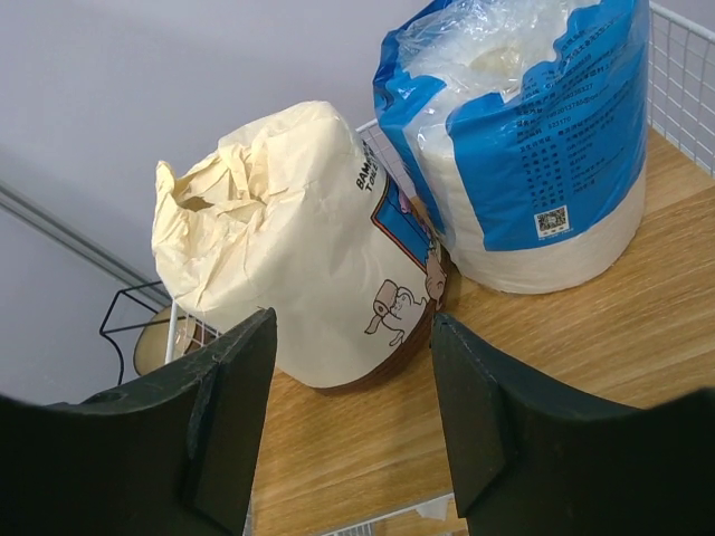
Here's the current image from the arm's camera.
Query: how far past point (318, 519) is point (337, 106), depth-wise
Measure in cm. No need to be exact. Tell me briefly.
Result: Point (337, 106) is farther by 27 centimeters.
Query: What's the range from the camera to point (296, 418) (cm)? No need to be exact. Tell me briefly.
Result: The camera is 25 centimeters from point (296, 418).
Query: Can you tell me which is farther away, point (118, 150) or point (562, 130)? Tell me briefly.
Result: Point (118, 150).
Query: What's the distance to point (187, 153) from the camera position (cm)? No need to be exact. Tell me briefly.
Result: Point (187, 153) sits about 58 centimeters away.
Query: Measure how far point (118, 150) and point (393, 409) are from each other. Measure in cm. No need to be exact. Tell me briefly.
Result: Around 56 centimeters, point to point.
